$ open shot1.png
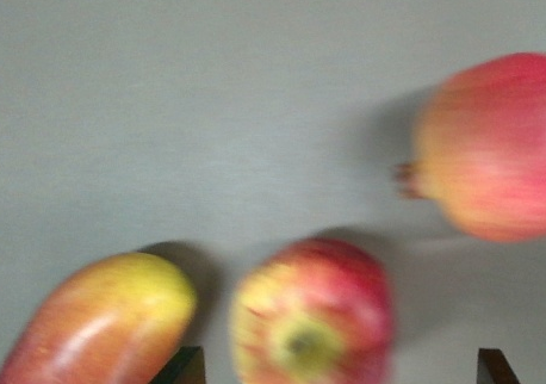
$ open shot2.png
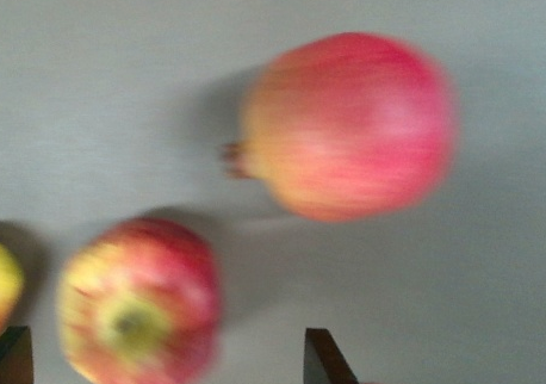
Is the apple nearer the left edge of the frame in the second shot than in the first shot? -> Yes
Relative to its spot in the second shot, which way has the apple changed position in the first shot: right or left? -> Right
